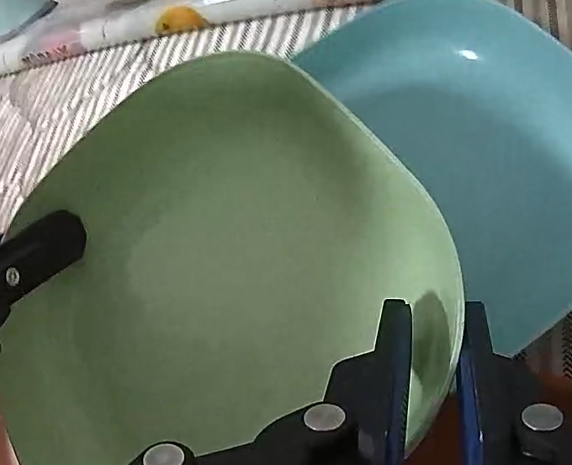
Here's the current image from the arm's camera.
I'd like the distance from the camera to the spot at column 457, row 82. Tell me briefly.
I'd say 18.8cm.
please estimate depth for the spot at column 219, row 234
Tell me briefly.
That's 17.5cm.
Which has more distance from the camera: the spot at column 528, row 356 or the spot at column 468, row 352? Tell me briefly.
The spot at column 528, row 356 is farther.
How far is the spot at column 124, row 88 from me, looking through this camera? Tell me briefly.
The spot at column 124, row 88 sits about 28.9cm away.
